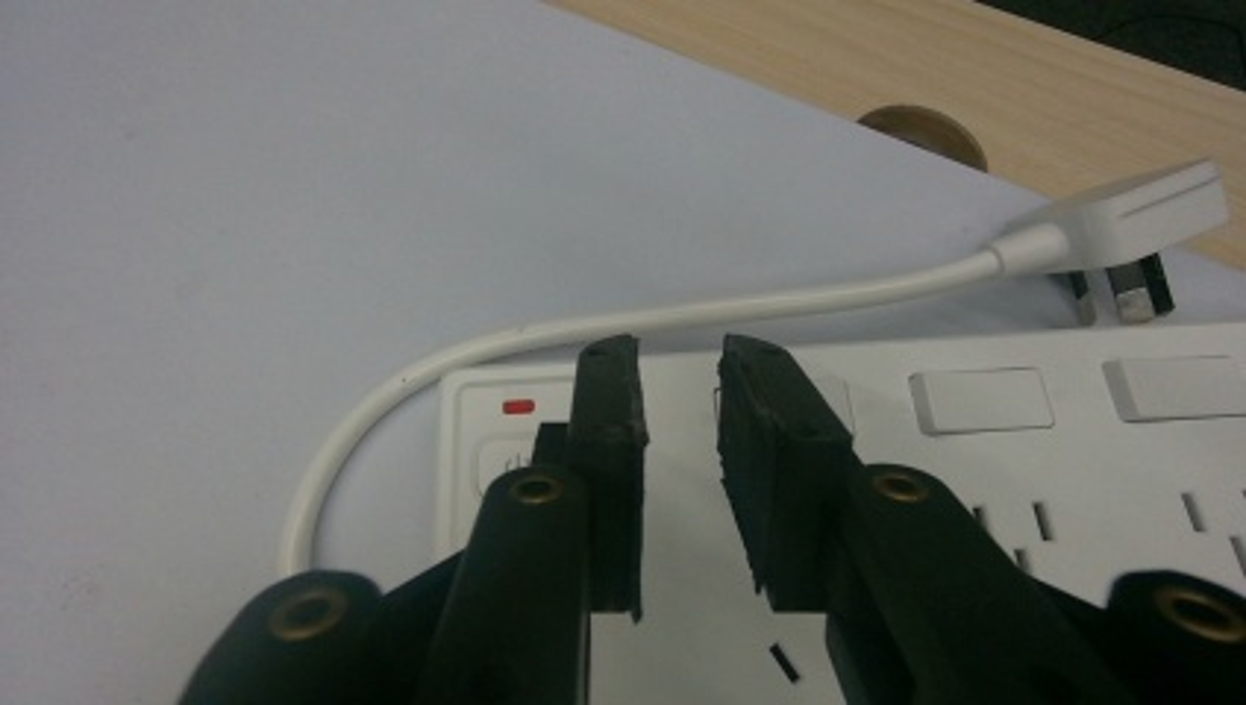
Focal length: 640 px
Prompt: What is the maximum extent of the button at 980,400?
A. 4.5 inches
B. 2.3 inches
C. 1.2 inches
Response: C

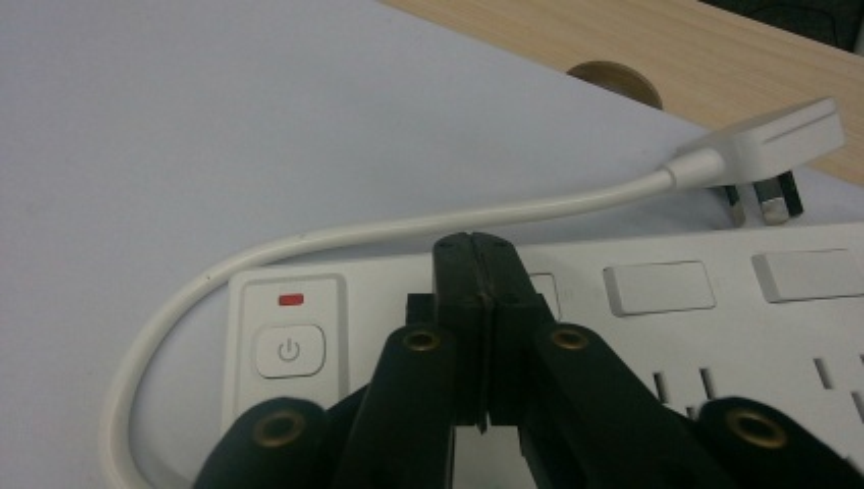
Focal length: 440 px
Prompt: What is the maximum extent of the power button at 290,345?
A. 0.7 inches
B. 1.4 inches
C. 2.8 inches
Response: A

